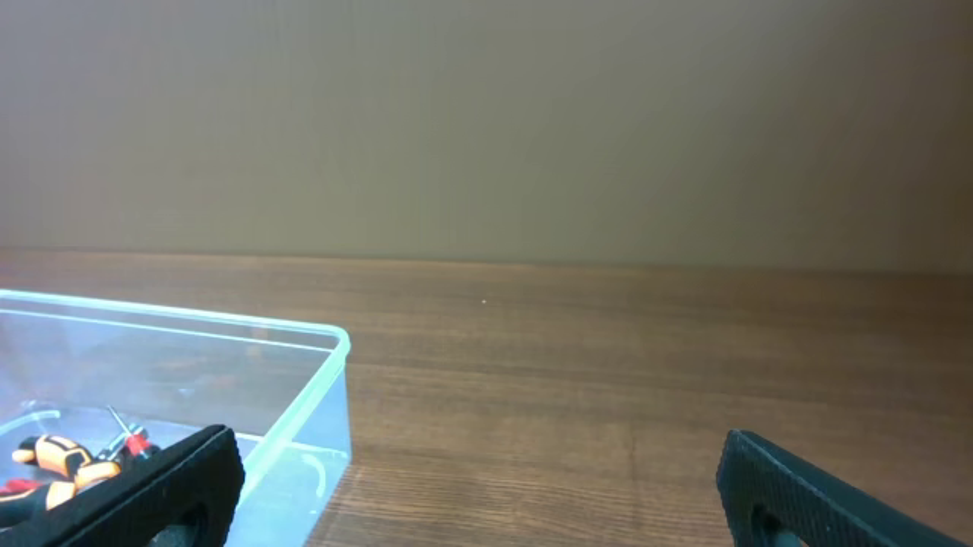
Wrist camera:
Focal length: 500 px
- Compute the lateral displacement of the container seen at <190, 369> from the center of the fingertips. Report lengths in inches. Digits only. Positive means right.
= -8.6
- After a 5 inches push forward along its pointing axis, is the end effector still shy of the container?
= yes
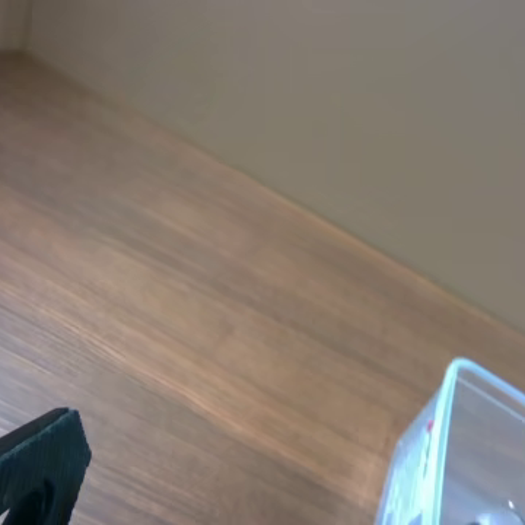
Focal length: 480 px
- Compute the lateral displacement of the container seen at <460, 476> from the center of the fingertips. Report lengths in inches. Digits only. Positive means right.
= 4.9
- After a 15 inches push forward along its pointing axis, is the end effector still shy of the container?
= no
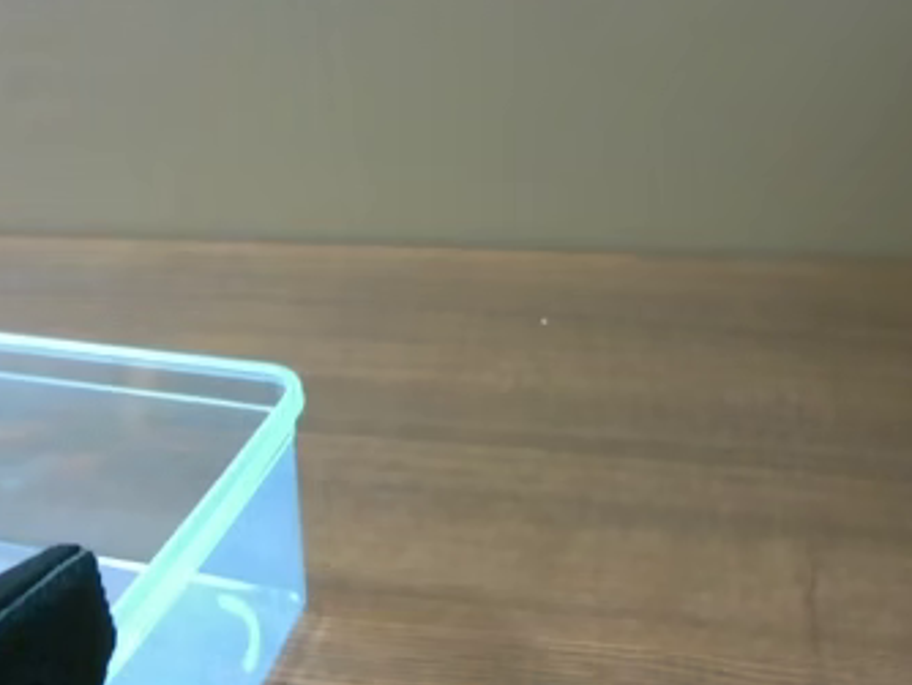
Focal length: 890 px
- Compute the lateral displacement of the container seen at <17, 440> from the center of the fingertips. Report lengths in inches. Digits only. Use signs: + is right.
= -8.6
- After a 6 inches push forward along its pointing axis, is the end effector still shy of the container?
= yes
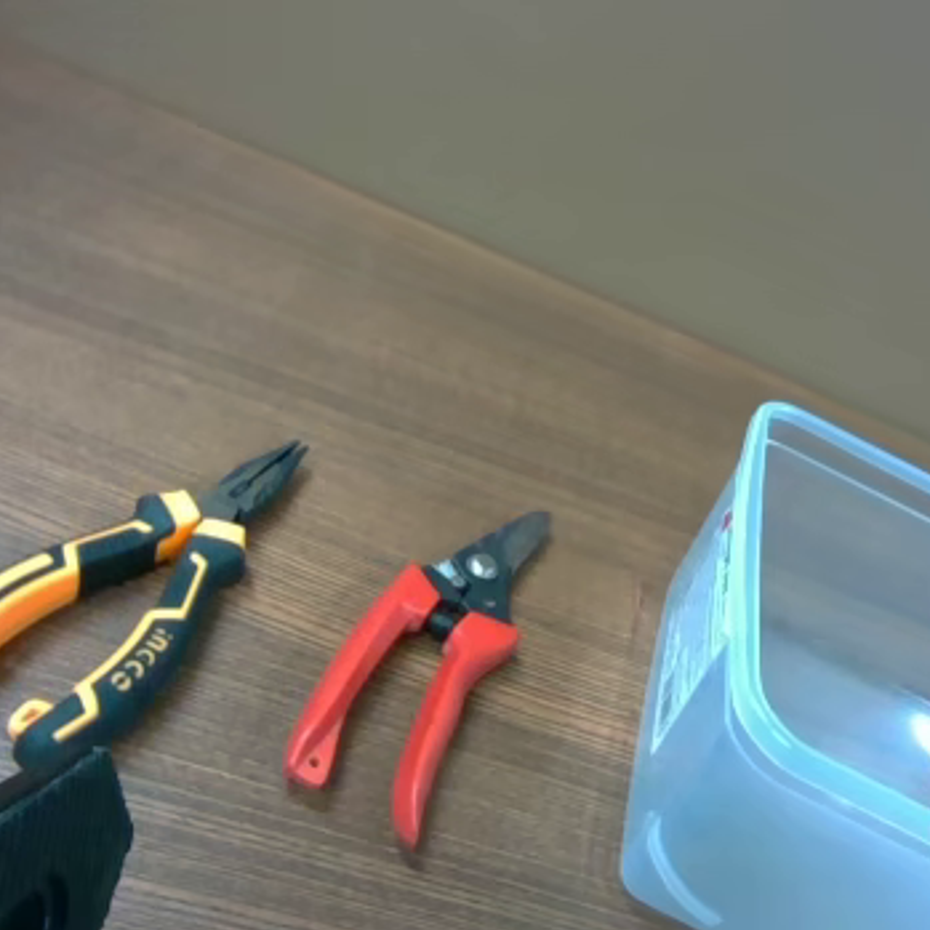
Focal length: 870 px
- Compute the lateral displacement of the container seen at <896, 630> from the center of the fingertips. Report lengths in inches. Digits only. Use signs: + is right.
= 6.0
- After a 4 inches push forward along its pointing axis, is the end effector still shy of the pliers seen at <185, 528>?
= yes
